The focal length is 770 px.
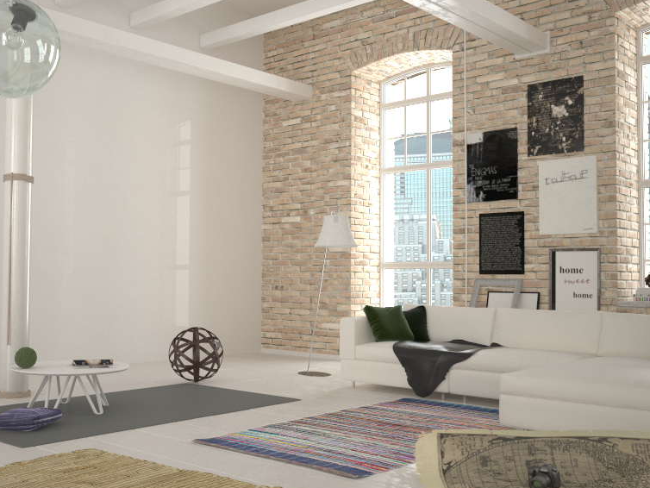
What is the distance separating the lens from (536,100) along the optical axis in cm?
856

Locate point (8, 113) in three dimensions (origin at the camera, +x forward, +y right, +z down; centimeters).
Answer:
(636, -272, -113)

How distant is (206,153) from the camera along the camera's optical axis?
10.1 metres

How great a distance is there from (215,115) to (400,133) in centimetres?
248

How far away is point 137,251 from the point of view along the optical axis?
9.17 meters

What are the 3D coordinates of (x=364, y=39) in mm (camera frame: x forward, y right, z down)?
(10002, 488, -2623)

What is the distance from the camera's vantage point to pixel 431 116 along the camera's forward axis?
33.3ft

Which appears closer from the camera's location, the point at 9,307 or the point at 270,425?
the point at 270,425

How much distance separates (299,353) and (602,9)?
17.8 ft

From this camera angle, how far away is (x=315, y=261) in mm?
10324

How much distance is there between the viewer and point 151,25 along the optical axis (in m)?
9.15

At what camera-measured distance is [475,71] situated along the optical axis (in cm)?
902

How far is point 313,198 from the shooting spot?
10.4m

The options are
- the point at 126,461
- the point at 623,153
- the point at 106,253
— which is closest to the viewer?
the point at 126,461

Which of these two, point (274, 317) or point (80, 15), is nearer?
point (80, 15)

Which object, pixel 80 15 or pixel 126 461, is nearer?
pixel 126 461

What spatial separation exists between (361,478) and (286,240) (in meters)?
6.79

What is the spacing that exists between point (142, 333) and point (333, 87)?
4065 mm

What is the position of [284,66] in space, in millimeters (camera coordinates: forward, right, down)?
(10806, -570, -2484)

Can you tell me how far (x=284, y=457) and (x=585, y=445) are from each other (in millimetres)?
1619

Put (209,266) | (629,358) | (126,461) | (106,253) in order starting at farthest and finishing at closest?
(209,266), (106,253), (629,358), (126,461)

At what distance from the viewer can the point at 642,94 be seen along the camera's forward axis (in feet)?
28.2

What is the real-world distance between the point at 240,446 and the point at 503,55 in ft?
19.2
